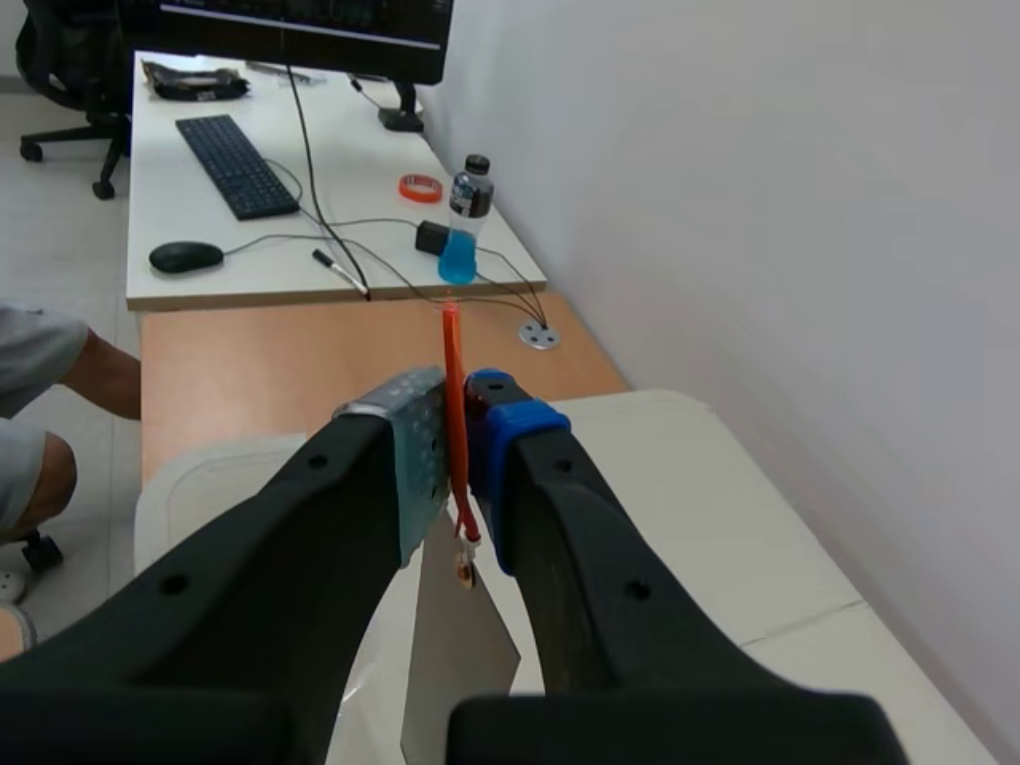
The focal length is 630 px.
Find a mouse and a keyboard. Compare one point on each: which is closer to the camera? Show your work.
Mouse: pixel (188, 257), depth ≈ 96.2 cm
Keyboard: pixel (236, 164), depth ≈ 120.3 cm
Compare the depths: 96.2 < 120.3
Closer: mouse
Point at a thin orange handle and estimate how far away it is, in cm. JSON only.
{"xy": [453, 399], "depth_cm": 12.1}
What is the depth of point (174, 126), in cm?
129.0
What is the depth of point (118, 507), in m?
1.404
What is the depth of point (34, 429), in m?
0.928
